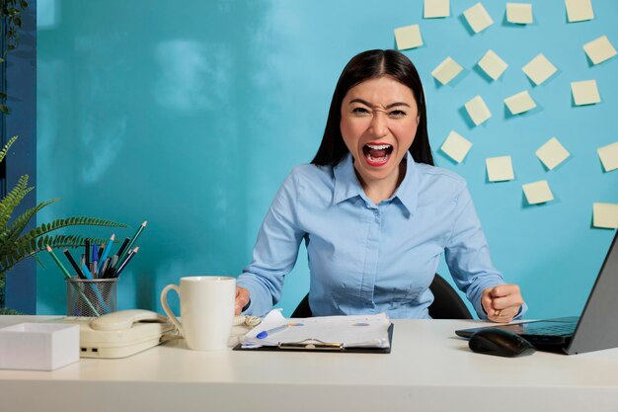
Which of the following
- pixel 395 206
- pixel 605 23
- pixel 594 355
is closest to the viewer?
pixel 594 355

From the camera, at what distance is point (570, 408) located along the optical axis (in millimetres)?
728

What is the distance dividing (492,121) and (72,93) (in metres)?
1.51

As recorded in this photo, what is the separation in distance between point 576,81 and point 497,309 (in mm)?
1344

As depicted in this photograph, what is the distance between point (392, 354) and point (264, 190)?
5.15 feet

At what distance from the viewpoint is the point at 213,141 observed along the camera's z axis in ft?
8.06

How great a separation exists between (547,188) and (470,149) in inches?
11.5

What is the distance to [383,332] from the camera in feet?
3.35

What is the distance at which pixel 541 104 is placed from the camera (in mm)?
2346

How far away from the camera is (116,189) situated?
249 cm

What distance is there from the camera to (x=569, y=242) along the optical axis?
92.1 inches

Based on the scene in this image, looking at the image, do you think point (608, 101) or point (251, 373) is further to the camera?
point (608, 101)

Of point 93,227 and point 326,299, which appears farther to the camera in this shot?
point 93,227

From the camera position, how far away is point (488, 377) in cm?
77

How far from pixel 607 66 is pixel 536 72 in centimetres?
24

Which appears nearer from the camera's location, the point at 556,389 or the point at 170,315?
the point at 556,389

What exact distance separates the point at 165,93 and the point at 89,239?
96cm

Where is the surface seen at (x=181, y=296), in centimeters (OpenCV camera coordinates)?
(-18, 13, 94)

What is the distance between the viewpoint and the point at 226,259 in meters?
2.46

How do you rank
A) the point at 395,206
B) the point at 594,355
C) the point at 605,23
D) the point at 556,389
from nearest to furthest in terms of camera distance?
the point at 556,389, the point at 594,355, the point at 395,206, the point at 605,23

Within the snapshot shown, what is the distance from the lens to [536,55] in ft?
7.70

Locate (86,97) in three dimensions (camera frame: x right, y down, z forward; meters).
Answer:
(-0.81, -0.40, 2.50)

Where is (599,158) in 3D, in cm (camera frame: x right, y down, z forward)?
(99, -16, 233)
